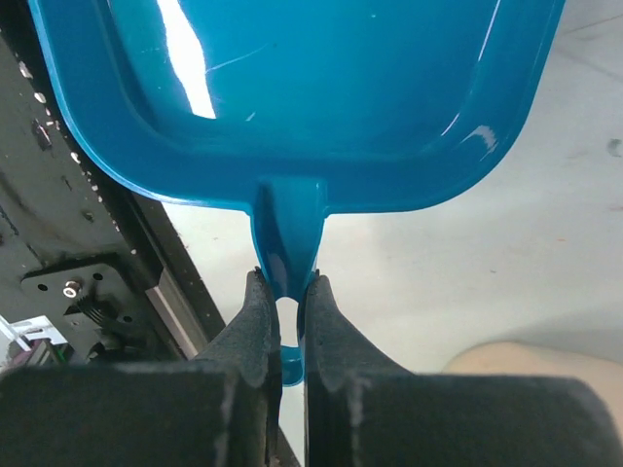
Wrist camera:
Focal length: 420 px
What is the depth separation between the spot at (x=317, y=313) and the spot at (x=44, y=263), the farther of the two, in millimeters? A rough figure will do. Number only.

155

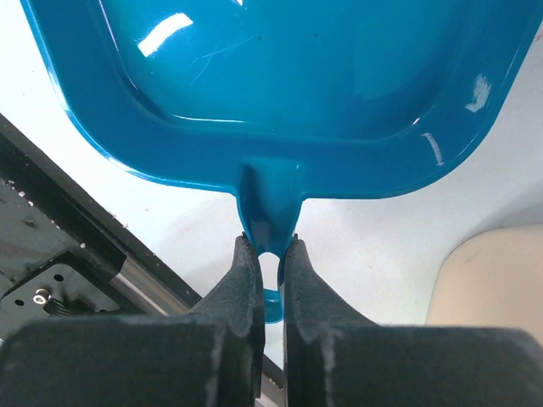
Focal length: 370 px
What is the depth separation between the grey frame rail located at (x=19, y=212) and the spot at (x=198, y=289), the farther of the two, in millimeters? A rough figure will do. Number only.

40

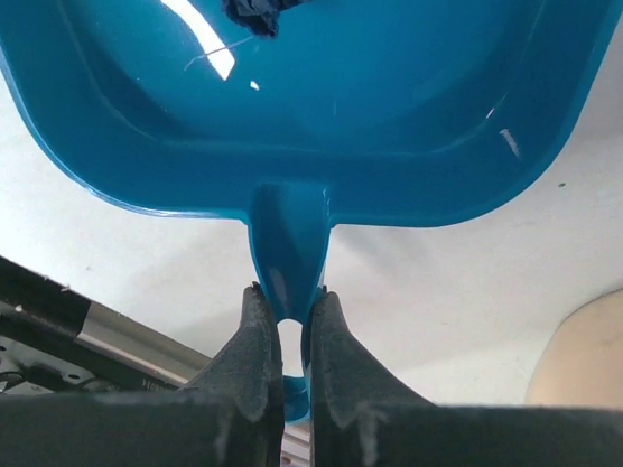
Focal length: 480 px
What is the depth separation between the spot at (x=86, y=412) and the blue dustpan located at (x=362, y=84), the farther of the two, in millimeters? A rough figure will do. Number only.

91

